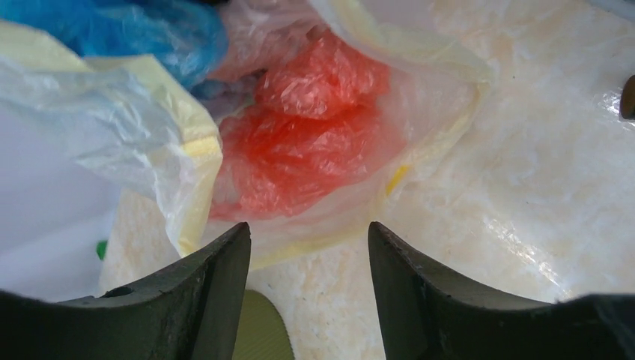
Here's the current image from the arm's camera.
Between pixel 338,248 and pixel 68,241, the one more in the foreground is pixel 338,248.
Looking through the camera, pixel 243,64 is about 24.0cm away.
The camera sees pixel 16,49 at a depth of 13.3cm.
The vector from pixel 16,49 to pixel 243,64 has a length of 13.2cm.
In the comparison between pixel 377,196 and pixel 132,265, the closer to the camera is pixel 377,196.
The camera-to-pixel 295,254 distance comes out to 20.9cm.
